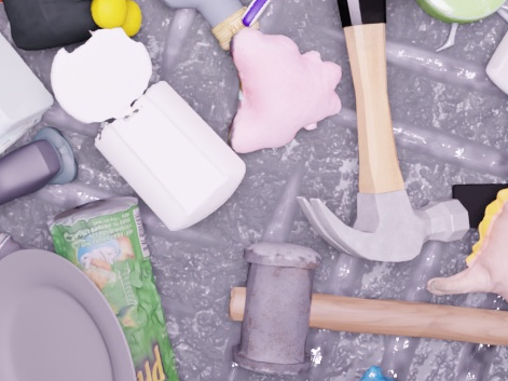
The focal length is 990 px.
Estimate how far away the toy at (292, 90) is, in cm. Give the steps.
Endpoints: (252, 27), (252, 152)
True size ~ 9.7 cm
Size in the image = 152 - 27 = 125 px
Depth = focal length * true size / size in the image = 990 * 9.7 / 125 = 76.8 cm
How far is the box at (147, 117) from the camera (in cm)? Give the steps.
Endpoints: (63, 48), (208, 216)
True size ~ 16.6 cm
Size in the image = sqrt((208 - 63)**2 + (216 - 48)**2) = 222 px
Depth = focal length * true size / size in the image = 990 * 16.6 / 222 = 74.0 cm
